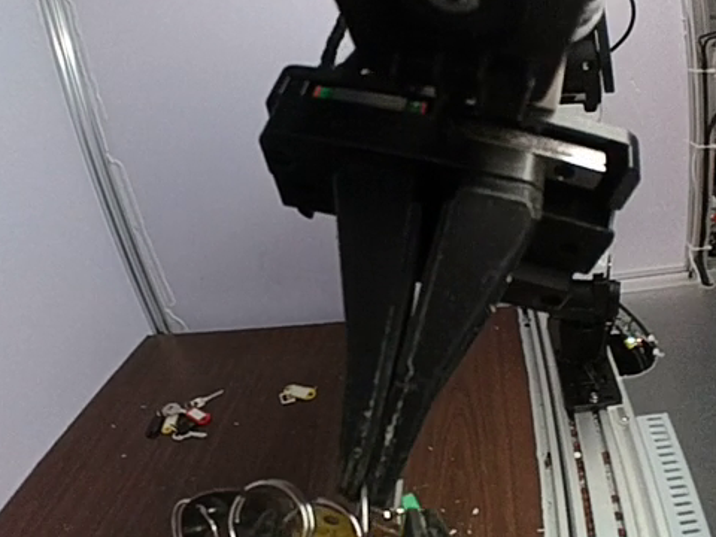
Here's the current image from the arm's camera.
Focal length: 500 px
From the lens, the tagged key at <297, 391> is about 0.692 m away.
The distance between the lens and the point at <709, 200> is 0.656 m.
The distance of the tagged key at <297, 391> from the loose keys at <181, 416> is about 0.178 m.
From the viewpoint of this photo, the point at <55, 109> is 0.762 m away.
The camera's distance to the point at <467, 479> comes out to 0.485 m.
A string stretched from the point at <55, 109> to the point at <704, 281> would measure 1.151 m.
